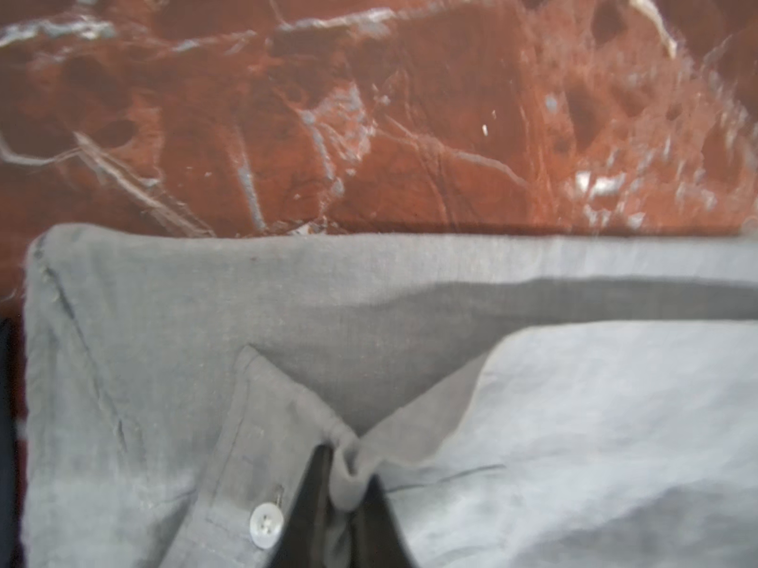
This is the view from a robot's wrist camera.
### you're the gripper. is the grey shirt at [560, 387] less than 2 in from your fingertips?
no

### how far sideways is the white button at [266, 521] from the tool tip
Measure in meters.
About 0.025 m left.

